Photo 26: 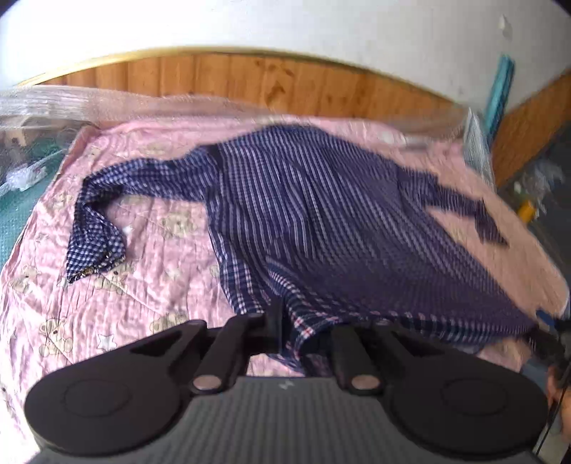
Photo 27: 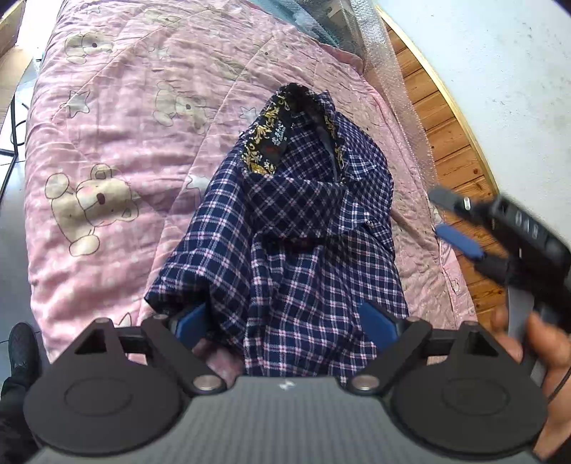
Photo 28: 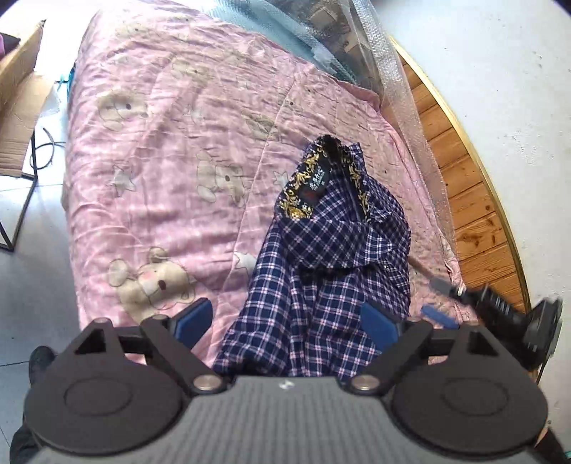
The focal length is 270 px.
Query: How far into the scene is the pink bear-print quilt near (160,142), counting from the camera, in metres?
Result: 0.21m, roughly.
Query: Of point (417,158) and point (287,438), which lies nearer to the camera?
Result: Point (287,438) is nearer the lens.
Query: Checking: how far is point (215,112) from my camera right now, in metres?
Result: Around 0.27m.
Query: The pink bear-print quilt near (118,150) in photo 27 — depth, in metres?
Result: The pink bear-print quilt near (118,150) in photo 27 sits about 0.16m away.
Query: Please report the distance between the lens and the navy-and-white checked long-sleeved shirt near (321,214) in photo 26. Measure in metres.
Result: 0.43m, roughly.
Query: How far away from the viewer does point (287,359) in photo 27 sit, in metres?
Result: About 0.16m.
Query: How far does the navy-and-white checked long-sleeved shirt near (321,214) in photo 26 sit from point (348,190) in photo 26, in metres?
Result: It comes to 0.11m.
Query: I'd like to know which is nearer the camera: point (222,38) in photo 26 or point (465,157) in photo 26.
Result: Point (222,38) in photo 26 is closer to the camera.
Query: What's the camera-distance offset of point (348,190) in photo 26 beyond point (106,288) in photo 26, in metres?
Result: Estimated 0.22m.
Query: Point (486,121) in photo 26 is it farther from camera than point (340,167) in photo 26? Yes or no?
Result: yes
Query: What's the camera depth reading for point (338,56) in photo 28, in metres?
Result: It's about 0.68m away.
